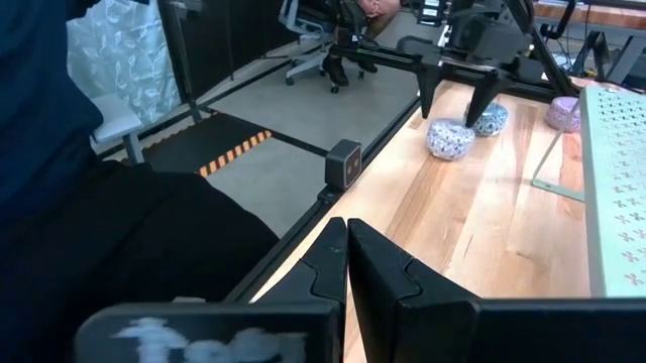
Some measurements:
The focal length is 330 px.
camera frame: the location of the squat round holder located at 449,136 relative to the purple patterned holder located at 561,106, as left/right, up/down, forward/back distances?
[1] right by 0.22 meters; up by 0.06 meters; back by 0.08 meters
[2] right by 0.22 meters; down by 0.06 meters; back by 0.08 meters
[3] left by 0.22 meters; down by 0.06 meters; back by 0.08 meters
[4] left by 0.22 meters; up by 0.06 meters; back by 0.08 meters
3
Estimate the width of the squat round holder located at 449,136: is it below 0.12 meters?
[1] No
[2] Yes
2
